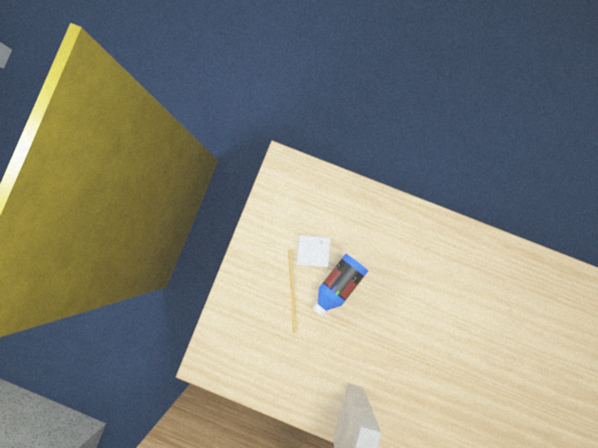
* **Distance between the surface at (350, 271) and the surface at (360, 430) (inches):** 11.8 inches
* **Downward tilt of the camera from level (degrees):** 87 deg
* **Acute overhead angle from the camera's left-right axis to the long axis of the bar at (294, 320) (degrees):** 87 deg
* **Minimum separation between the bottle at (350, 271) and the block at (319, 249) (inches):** 0.5 inches
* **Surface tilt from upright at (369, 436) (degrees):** 90 deg
